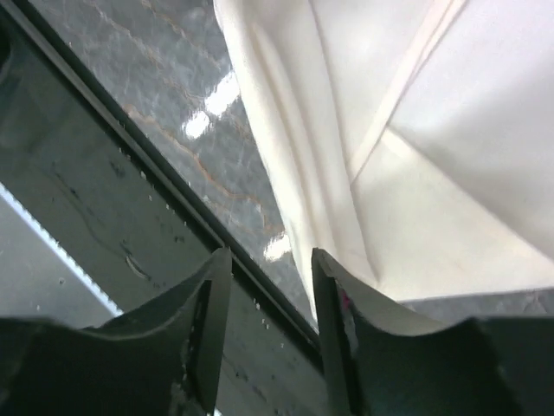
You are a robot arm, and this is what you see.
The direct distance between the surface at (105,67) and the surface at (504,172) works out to 10.5 inches.
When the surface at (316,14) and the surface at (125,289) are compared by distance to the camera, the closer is the surface at (316,14).
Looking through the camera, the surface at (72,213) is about 11.0 inches away.
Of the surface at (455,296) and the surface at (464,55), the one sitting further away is the surface at (455,296).
